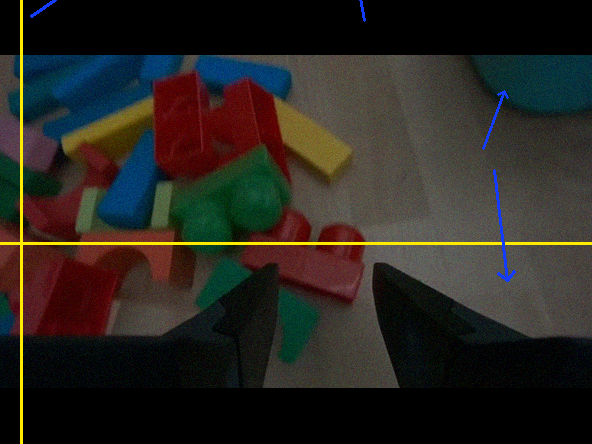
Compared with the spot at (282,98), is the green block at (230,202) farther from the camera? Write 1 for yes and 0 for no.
0
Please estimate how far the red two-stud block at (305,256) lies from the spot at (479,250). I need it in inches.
4.1 inches
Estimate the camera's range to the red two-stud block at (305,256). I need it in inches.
6.1 inches
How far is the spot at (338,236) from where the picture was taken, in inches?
6.4 inches
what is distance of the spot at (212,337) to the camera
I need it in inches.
2.2 inches
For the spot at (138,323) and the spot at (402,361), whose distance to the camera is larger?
The spot at (138,323)
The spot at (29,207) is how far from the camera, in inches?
7.5 inches
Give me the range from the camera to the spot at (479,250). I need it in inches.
6.9 inches
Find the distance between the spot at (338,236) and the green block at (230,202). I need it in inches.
2.4 inches
